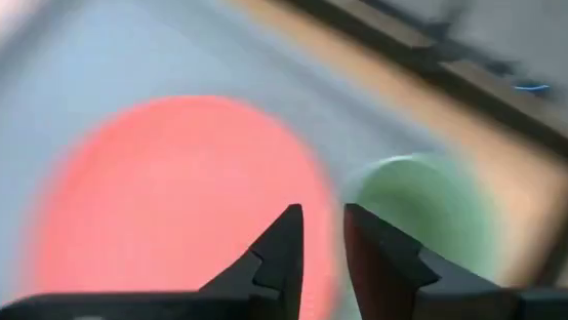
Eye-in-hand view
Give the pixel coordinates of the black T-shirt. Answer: no black T-shirt visible
